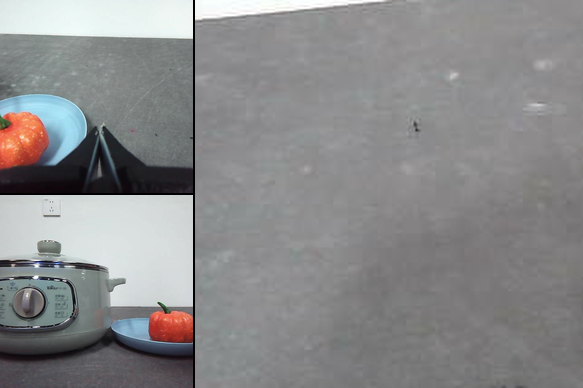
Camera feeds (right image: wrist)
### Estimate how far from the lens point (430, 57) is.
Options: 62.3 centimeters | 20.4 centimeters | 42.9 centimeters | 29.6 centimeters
62.3 centimeters

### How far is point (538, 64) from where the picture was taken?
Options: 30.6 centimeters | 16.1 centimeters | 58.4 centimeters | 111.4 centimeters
58.4 centimeters

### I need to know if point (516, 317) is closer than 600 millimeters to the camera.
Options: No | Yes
Yes

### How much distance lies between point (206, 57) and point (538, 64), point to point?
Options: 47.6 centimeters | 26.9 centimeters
26.9 centimeters

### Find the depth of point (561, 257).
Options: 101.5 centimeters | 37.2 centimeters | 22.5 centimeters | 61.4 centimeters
37.2 centimeters

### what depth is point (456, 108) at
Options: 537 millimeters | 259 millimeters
537 millimeters

